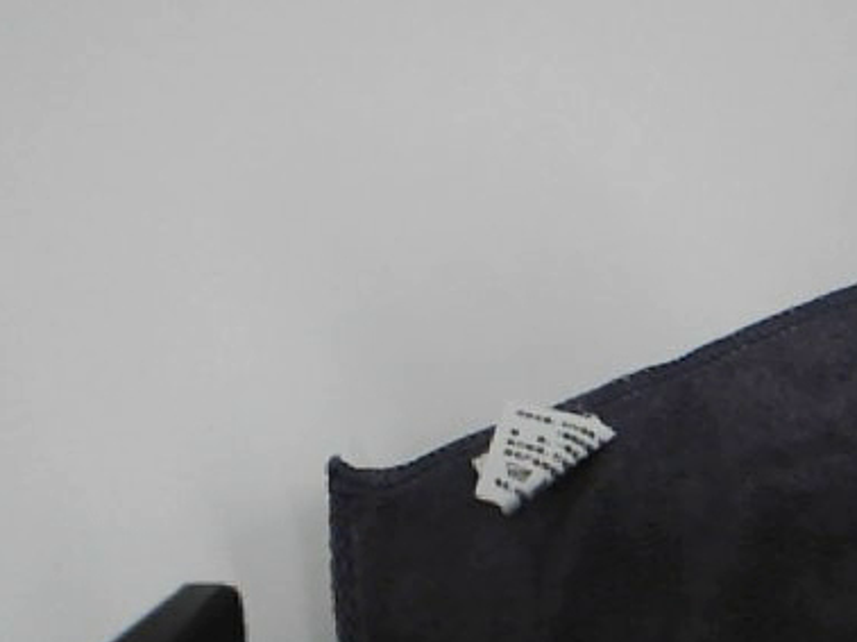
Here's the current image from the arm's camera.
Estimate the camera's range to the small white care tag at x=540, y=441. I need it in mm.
roughly 221 mm

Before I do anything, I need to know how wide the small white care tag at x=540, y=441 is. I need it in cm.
roughly 2.3 cm

